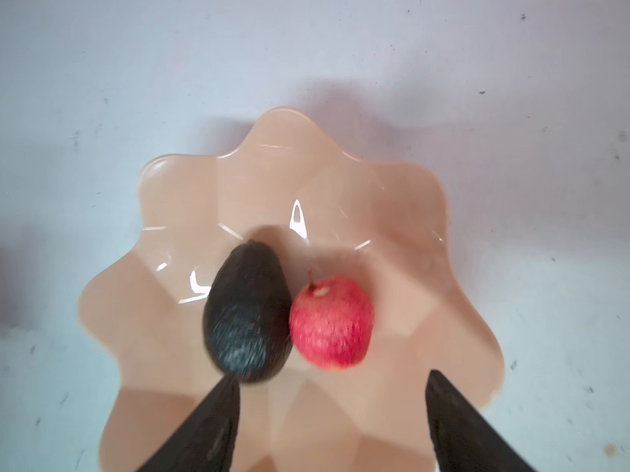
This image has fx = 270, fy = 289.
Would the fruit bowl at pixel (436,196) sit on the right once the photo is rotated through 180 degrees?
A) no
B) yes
A)

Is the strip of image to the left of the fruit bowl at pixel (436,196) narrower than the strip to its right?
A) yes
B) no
B)

